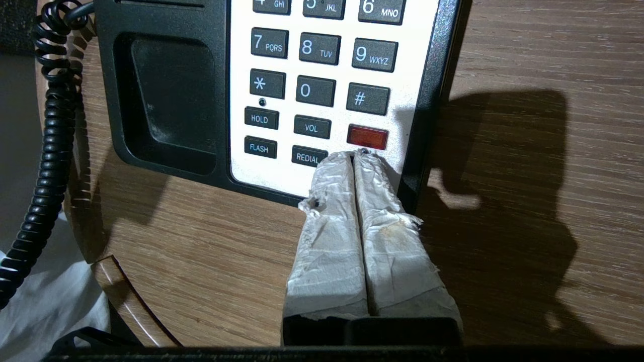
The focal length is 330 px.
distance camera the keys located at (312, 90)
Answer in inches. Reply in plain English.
From the lens, the keys located at (312, 90) is about 4.6in away.
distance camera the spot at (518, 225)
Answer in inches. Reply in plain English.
From the lens, the spot at (518, 225) is about 5.5in away.
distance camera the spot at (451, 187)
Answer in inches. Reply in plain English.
From the lens, the spot at (451, 187) is about 5.7in away.
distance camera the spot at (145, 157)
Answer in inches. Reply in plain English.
From the lens, the spot at (145, 157) is about 6.3in away.
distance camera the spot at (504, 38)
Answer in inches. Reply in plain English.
From the lens, the spot at (504, 38) is about 5.0in away.
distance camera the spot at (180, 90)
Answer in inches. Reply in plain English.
From the lens, the spot at (180, 90) is about 5.8in away.
